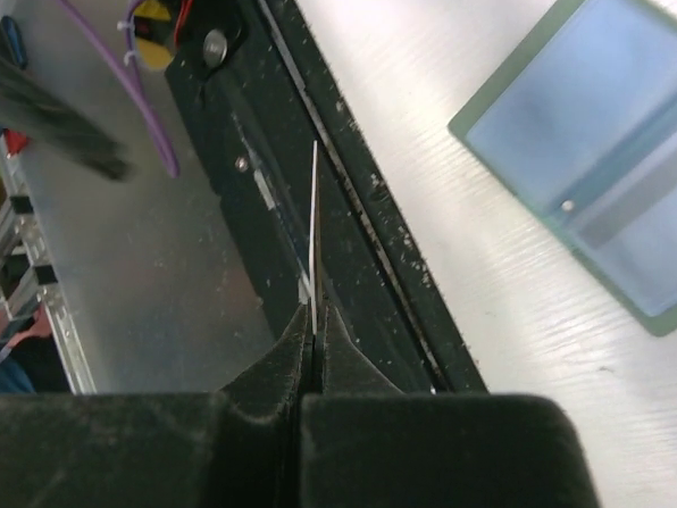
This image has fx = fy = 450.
1. What's the distance from my viewpoint to the spot at (490, 217) (cm)? Format: JSON
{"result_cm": 26.3}
2. What's the distance from my viewpoint to the spot at (453, 122) (cm)? Format: JSON
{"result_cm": 26.7}
3. What's the distance from my viewpoint to the spot at (232, 224) (cm)? Format: JSON
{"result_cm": 39.8}
